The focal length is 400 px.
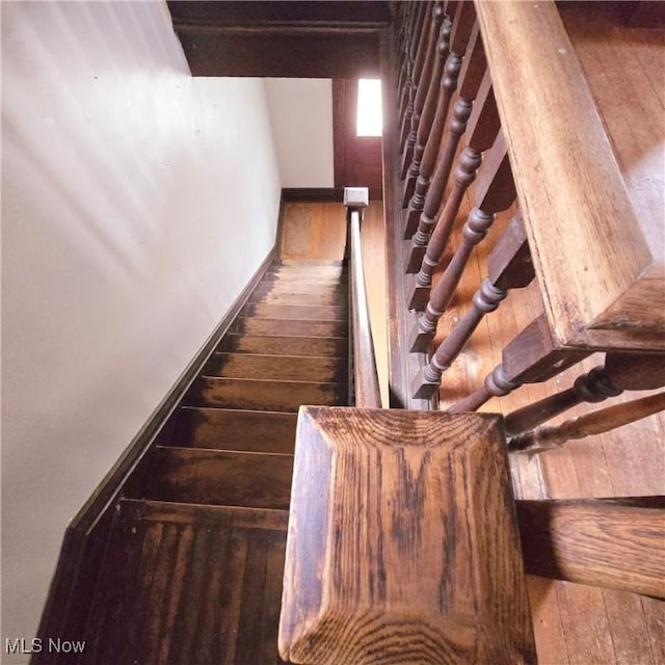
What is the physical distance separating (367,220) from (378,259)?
2.48 feet

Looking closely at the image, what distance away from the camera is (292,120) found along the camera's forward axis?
4.30 metres

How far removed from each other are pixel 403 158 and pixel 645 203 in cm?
101

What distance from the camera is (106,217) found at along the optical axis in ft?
3.87

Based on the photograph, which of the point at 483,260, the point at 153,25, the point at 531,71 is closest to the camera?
the point at 531,71

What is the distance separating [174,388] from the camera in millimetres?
1741

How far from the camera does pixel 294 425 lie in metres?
1.71

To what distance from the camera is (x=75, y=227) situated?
3.43ft

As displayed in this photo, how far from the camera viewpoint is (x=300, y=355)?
2.36 metres

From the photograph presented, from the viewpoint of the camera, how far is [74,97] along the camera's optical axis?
1010mm

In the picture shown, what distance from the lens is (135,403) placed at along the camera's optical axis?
1436mm

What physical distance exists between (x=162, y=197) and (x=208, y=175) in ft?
2.43

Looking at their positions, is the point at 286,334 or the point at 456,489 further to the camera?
the point at 286,334

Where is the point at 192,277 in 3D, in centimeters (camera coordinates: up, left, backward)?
(27, 69, -197)

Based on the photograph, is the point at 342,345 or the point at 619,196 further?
the point at 342,345

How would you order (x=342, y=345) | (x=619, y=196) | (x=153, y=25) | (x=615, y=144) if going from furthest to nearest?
(x=342, y=345), (x=153, y=25), (x=615, y=144), (x=619, y=196)

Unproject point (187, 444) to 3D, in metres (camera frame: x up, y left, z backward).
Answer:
(-0.47, 0.61, -1.70)

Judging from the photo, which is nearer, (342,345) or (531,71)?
(531,71)

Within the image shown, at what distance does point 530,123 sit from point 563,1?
1316 millimetres

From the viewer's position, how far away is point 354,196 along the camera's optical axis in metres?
2.93

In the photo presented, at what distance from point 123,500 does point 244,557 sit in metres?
0.44

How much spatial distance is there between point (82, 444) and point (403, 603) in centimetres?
115

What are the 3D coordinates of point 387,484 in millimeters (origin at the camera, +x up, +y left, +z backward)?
(-131, -47, -343)
